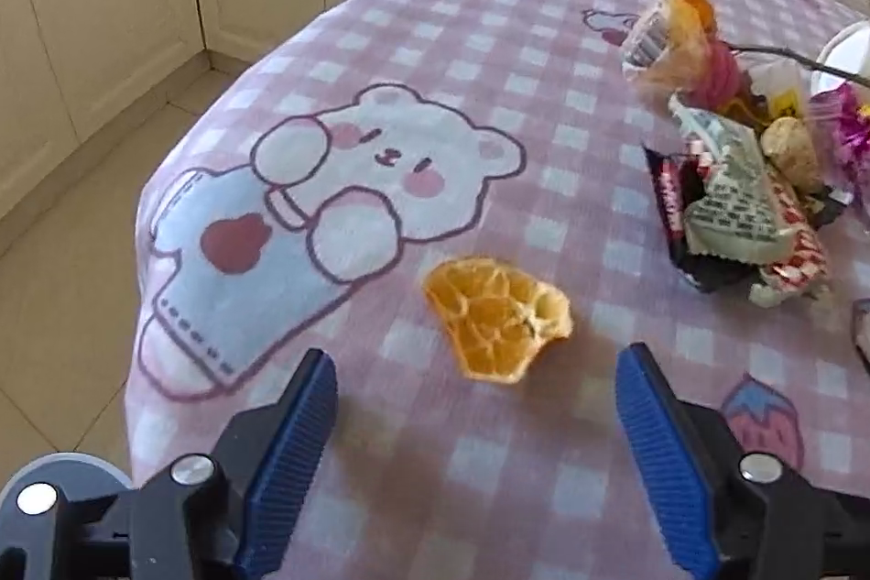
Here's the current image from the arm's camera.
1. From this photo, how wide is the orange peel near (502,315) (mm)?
31
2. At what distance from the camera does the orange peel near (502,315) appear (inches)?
5
